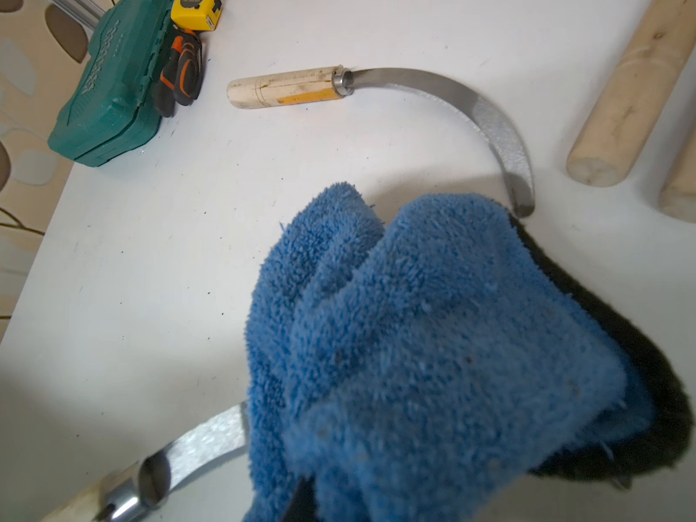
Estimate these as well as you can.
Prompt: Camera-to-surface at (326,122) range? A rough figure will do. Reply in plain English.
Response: Approximately 24 centimetres.

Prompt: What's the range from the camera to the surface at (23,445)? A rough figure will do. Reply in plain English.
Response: 34 centimetres or so.

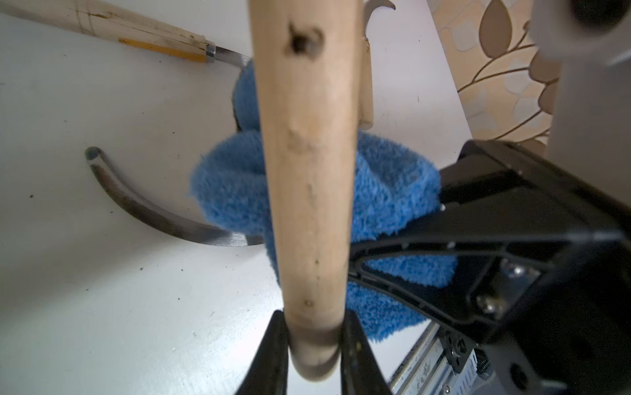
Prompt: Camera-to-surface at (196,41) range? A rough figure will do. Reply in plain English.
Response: Approximately 20 centimetres.

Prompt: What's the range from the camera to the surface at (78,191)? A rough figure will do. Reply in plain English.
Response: 16 centimetres or so.

